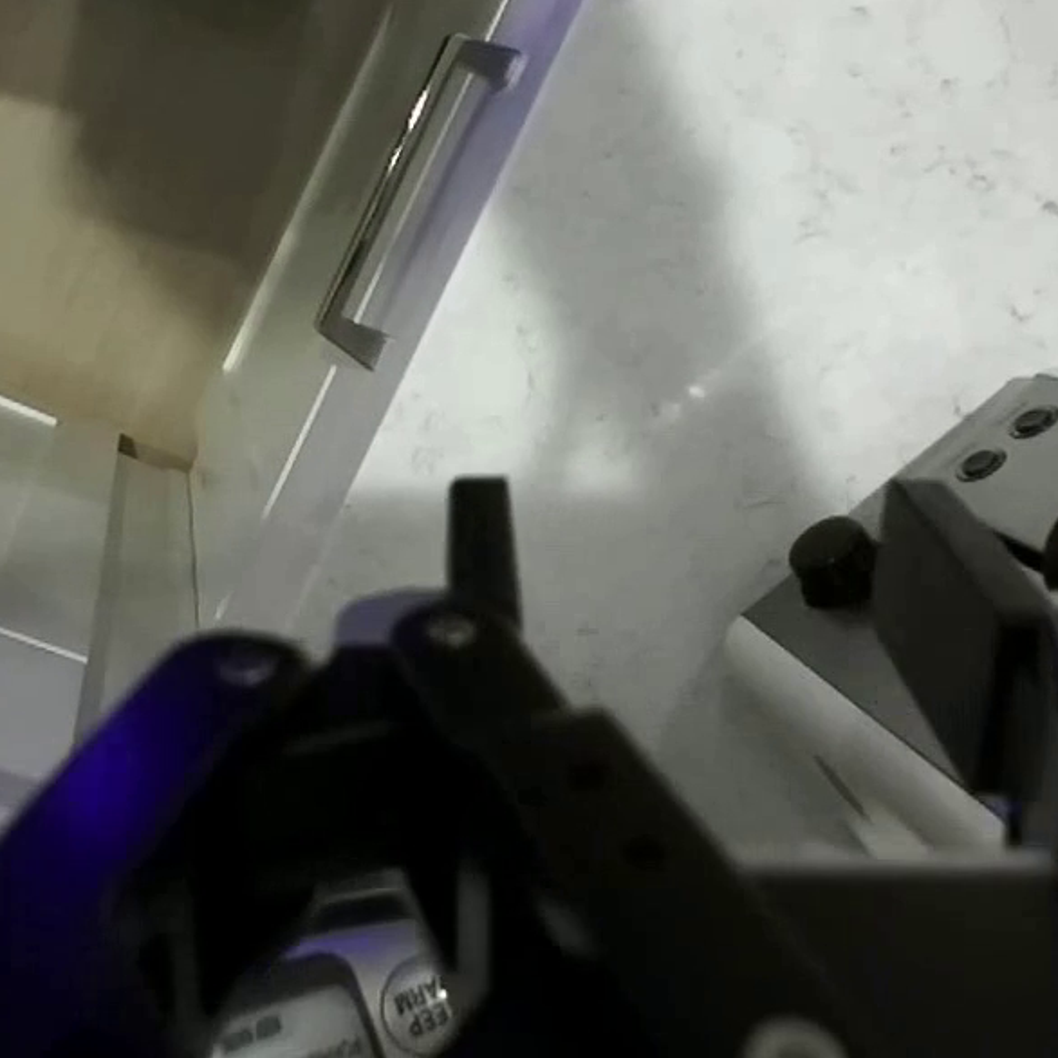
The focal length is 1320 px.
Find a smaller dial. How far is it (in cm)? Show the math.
Position in the image: (833, 560)
Endpoints: (832, 517), (832, 611)
Size in pixels = 611 - 517 = 94 px
Real size ~ 2.9 cm
Depth = focal length * real size / size in pixels = 1320 * 2.9 / 94 = 40.7 cm
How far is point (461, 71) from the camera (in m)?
0.572
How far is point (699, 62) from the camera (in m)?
0.425
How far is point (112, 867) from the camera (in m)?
0.092
